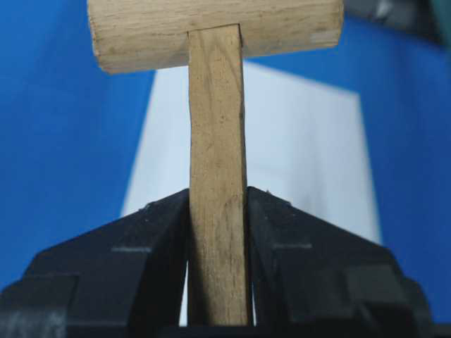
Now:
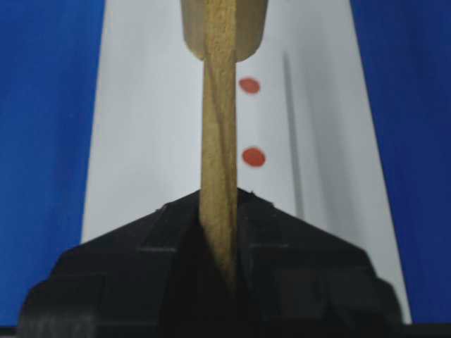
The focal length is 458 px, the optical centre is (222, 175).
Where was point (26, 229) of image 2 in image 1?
out of view
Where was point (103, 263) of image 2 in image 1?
on the gripper
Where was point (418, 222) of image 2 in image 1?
out of view
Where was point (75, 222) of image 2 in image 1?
out of view
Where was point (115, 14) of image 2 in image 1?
[147, 139]
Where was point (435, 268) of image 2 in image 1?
out of view
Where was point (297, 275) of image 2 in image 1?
on the gripper
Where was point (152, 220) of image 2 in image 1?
on the gripper
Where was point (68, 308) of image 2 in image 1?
on the gripper
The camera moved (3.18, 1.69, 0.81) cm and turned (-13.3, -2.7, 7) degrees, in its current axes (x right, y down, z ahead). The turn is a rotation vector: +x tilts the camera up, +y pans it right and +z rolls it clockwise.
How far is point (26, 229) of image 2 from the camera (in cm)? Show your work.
Match in image 1: out of view, so can't triangulate
Depth by eye ≈ 28.6 cm
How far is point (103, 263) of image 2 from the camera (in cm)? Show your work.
Match in image 1: it moves with the camera, so can't triangulate
Depth by eye ≈ 7.8 cm
